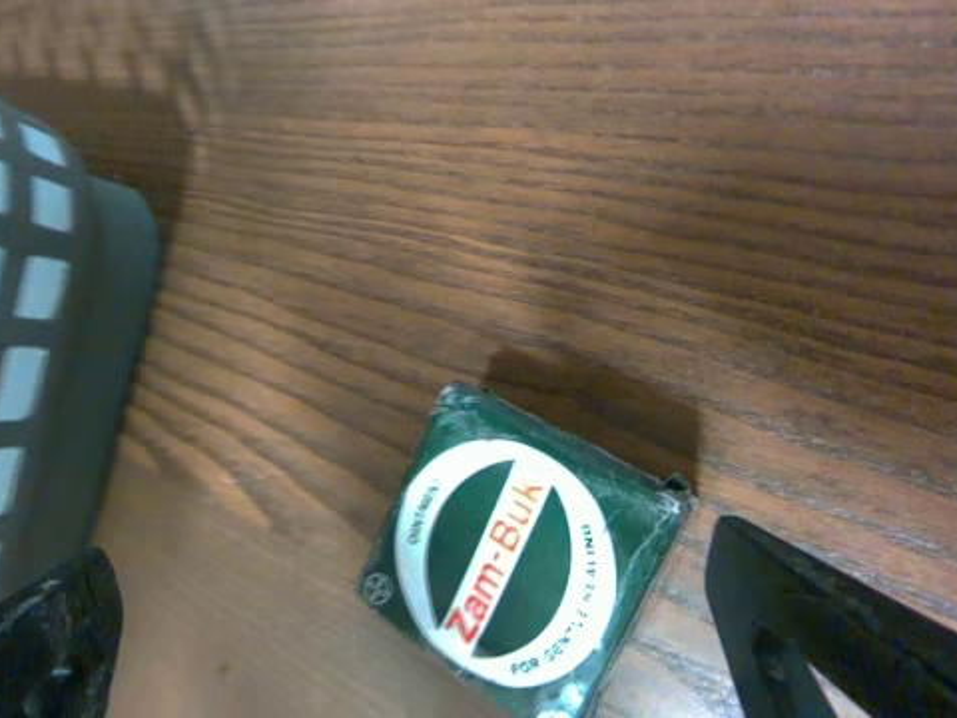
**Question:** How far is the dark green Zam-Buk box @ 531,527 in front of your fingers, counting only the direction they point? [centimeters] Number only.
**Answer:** 4.6

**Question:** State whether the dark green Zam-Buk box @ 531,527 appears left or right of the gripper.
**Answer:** right

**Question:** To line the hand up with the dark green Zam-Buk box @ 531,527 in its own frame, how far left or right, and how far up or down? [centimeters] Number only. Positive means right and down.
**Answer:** (3.1, 2.5)

